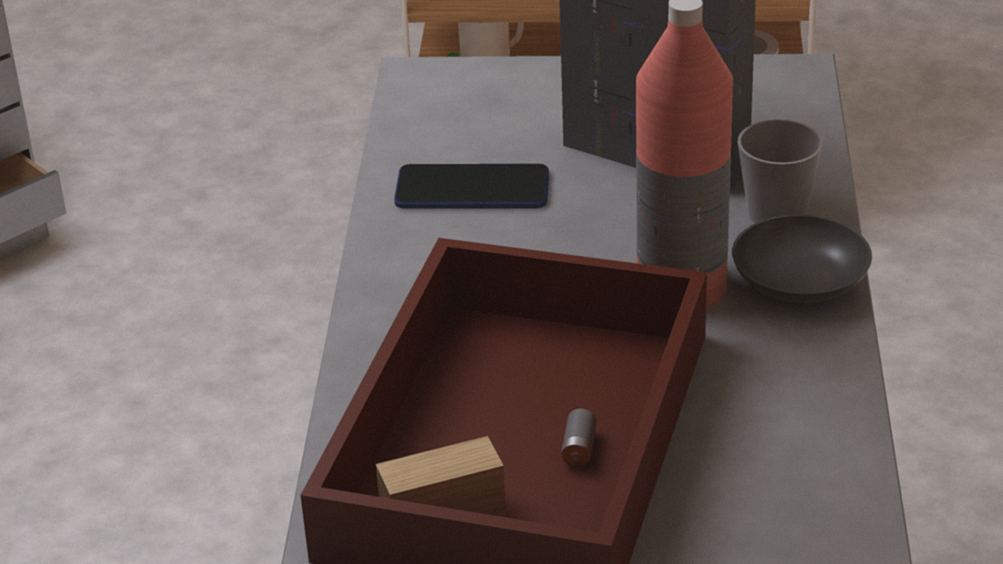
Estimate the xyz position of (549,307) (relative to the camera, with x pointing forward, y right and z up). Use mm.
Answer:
(2010, 45, -24)

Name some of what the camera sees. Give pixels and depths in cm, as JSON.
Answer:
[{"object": "bottle", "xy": [684, 152], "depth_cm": 192.3}, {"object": "cup", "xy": [778, 167], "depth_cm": 207.9}]

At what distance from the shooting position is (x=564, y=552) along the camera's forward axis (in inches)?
65.92

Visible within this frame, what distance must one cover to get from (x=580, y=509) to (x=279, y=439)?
148.7cm

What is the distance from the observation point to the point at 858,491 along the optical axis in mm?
1809

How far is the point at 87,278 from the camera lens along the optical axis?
11.804 feet

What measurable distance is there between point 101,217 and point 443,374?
6.292 feet

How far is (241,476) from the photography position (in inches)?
124.51

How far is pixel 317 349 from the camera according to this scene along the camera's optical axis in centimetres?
341.0

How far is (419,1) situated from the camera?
10.979ft

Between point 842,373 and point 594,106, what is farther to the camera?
point 594,106

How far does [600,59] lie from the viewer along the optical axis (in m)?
2.19

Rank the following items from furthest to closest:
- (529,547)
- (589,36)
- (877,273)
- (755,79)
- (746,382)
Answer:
(877,273) → (755,79) → (589,36) → (746,382) → (529,547)

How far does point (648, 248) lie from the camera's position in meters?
2.00

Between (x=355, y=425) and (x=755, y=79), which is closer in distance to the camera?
(x=355, y=425)

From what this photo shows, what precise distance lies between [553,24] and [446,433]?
5.897 ft

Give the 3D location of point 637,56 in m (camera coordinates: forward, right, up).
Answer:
(2.159, 0.139, 0.231)

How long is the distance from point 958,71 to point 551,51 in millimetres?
959
